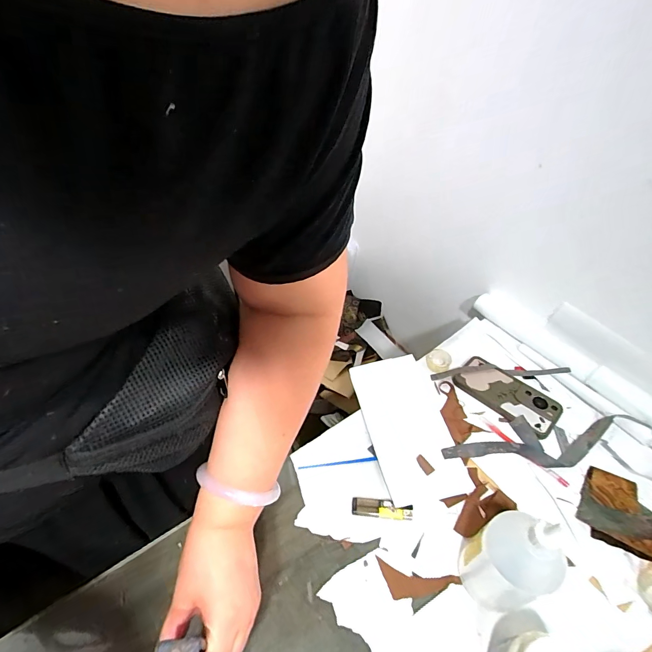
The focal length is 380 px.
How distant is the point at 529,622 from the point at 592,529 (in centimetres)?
14.4

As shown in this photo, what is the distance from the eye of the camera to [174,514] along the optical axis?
0.481m

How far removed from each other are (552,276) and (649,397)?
238mm

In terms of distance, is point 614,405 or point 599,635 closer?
point 599,635

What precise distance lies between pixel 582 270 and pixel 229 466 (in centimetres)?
53.6

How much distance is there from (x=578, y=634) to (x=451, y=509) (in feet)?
0.570

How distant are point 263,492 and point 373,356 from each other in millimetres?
767

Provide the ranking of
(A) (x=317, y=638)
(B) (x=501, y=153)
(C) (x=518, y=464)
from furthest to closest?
(B) (x=501, y=153), (C) (x=518, y=464), (A) (x=317, y=638)

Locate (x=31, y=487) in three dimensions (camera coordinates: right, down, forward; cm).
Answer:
(-21.4, 11.8, 27.7)

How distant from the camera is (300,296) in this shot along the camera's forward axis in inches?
12.30

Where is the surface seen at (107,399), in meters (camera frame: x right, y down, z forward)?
(-0.164, 0.055, 0.286)

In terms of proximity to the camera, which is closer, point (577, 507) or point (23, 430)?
point (23, 430)

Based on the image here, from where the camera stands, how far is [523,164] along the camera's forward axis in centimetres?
70.8

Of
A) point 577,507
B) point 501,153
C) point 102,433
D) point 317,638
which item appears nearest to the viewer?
point 102,433

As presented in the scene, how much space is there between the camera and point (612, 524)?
0.494 metres

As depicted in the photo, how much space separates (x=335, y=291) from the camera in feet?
1.105

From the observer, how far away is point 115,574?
18.84 inches

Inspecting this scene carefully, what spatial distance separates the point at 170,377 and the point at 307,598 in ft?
1.087

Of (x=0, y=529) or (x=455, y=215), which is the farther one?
(x=455, y=215)

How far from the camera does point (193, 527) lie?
14.32 inches

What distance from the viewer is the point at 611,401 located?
59.9 centimetres

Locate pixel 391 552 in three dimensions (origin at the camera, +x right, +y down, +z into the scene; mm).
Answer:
(83, 288, 485)

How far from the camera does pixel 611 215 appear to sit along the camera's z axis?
41.5 centimetres
